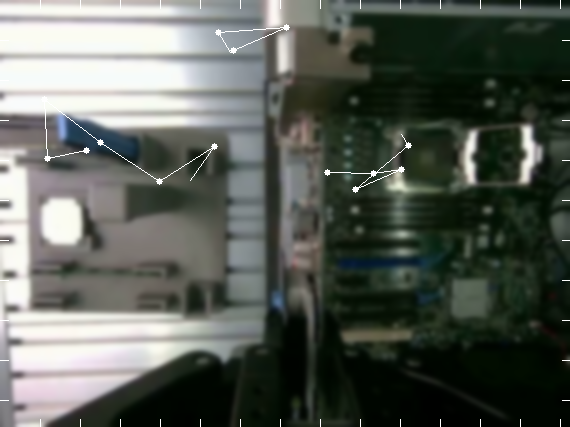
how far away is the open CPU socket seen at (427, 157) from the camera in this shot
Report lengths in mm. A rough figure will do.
387

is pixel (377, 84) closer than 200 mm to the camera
No

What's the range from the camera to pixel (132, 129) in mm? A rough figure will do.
390

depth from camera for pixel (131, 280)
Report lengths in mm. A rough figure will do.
392

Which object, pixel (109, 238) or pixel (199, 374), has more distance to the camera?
pixel (109, 238)

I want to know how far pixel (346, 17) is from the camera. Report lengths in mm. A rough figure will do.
231

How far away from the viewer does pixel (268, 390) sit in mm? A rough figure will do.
83

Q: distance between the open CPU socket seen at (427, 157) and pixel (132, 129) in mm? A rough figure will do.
331

